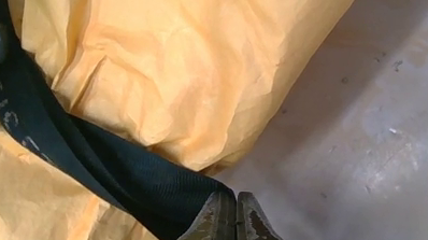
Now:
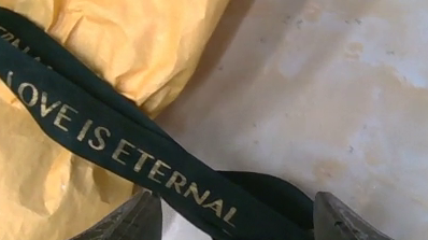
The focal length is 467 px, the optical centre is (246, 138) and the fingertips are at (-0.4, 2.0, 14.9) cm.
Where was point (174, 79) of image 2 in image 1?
[223, 159]
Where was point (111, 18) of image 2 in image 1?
[141, 69]
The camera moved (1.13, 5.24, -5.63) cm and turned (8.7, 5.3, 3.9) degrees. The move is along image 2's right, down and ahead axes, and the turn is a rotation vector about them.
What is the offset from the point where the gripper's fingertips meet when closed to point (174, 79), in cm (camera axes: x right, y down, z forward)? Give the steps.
Match in image 1: (223, 159)
Lens distortion: small
Without the rotation = (223, 159) rotated by (-8.7, -5.3, -3.9) degrees = (182, 235)
Parallax in y = 235 − 79 = 156 px
Pixels from centre = 235 − 138 = 97 px
Depth = (focal length × move down − pixels from centre × move ahead) / parallax = (467 × 5.24 − 97 × (-5.63)) / 156 = (2447.08 − (-546.11)) / 156 = 2993.19 / 156 = 19.2 cm
Right of the camera = (x − centre x) × depth / focal length = (174 − 246) × 19.2 / 467 = -3.0 cm
Down from the camera = (y − centre y) × depth / focal length = (79 − 138) × 19.2 / 467 = -2.4 cm
From the fingertips = (right, down, depth) − fingertips = (-3.0, -2.4, 19.2) − (-0.4, 2.0, 14.9) = (-2.6, -4.4, 4.3) cm
Between the fingers? no
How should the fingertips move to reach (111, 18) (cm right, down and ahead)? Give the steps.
Match in image 1: (141, 69)
Lens distortion: small
Without the rotation = (141, 69) rotated by (-8.7, -5.3, -3.9) degrees = (94, 148)
Parallax in y = 148 − 18 = 130 px
Pixels from centre = 148 − 138 = 10 px
Depth = (focal length × move down − pixels from centre × move ahead) / parallax = (467 × 5.24 − 10 × (-5.63)) / 130 = (2447.08 − (-56.3)) / 130 = 2503.38 / 130 = 19.3 cm
Right of the camera = (x − centre x) × depth / focal length = (111 − 246) × 19.3 / 467 = -5.6 cm
Down from the camera = (y − centre y) × depth / focal length = (18 − 138) × 19.3 / 467 = -5.0 cm
From the fingertips = (right, down, depth) − fingertips = (-5.6, -5.0, 19.3) − (-0.4, 2.0, 14.9) = (-5.2, -7.0, 4.4) cm
Between the fingers? no
